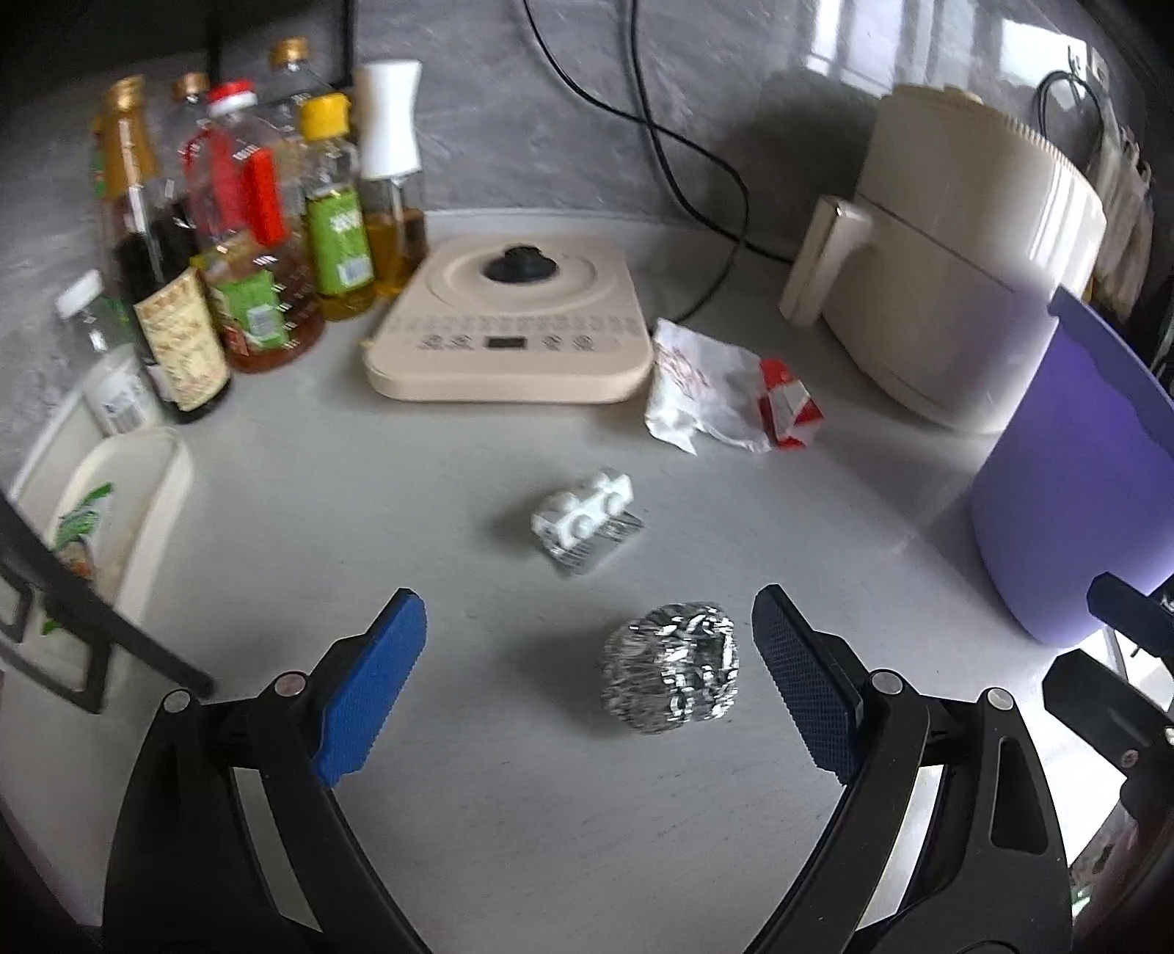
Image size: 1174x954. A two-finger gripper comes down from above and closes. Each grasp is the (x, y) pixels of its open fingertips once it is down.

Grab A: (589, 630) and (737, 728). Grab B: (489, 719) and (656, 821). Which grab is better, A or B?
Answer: A

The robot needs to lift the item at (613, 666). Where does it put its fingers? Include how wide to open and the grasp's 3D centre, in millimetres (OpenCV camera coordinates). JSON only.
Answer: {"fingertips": [[572, 682], [742, 674]], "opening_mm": 63, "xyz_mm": [27, 75, 147]}

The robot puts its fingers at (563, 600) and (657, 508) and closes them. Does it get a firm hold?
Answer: No

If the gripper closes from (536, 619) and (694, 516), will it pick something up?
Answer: No

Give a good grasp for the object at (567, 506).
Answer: [[502, 579], [655, 479]]

